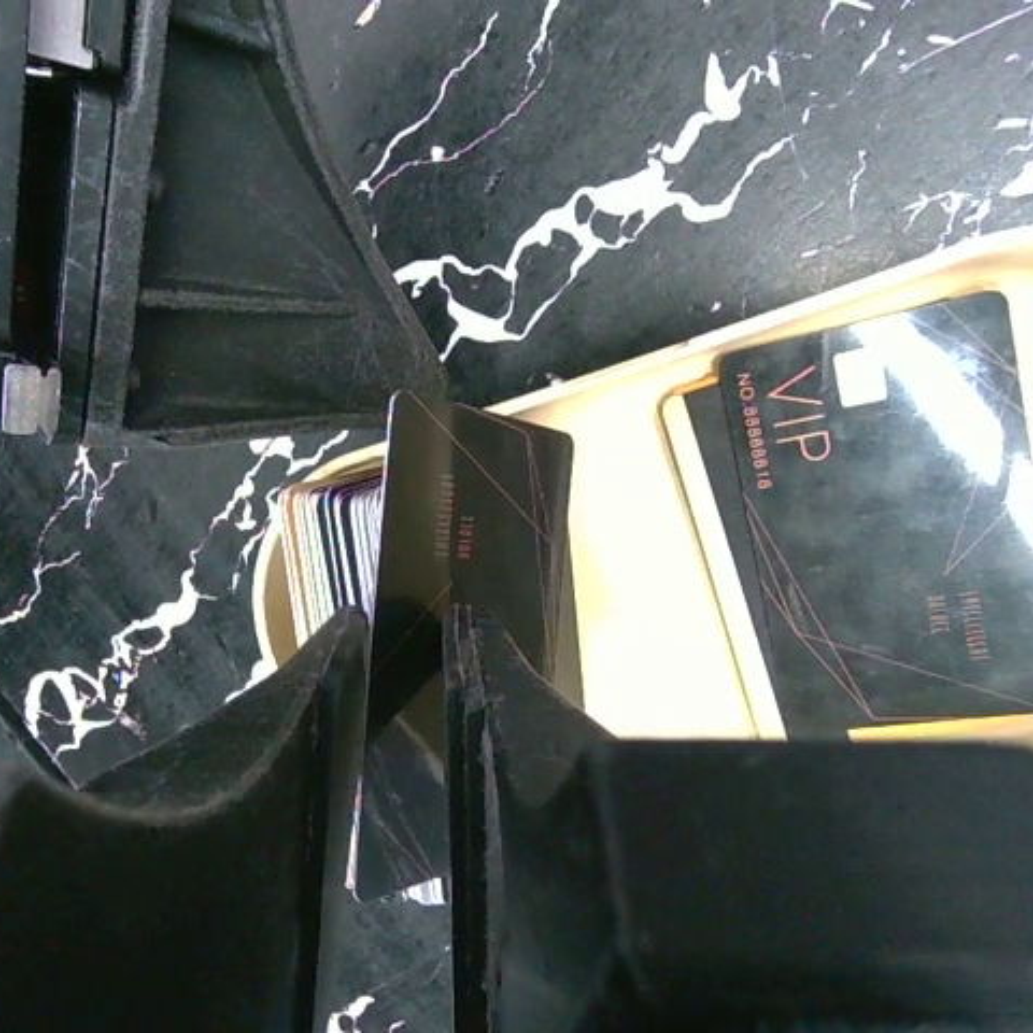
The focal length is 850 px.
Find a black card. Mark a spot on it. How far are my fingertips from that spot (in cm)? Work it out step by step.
Where the fingertips would meet: at (405, 620), depth ≈ 14.9 cm
Black card: at (868, 457), depth ≈ 17.2 cm
Ahead = object depth - fingertip depth = 17.2 - 14.9 = 2.3 cm
Right of the fingertips ≈ 9.3 cm
Down from the fingertips ≈ -3.0 cm
Straight-line distance = √(ahead² + right² + down²) = √(2.3² + 9.3² + (-3.0)²) = 10.0 cm
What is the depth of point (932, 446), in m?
0.168
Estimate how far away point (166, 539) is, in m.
0.247
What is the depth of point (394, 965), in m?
0.250
